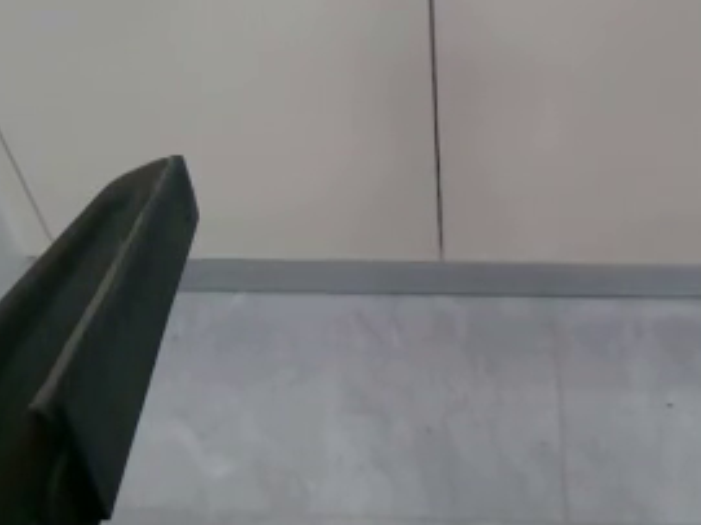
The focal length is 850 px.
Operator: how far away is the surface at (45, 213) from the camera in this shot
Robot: ~902 mm
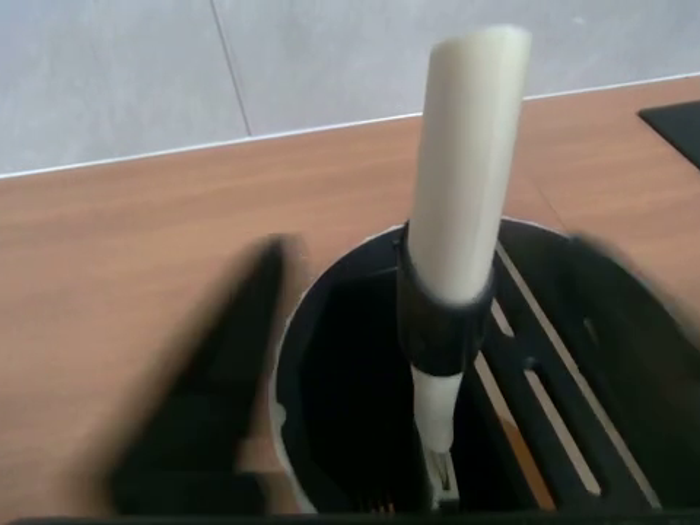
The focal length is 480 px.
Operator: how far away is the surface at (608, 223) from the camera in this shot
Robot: ~408 mm
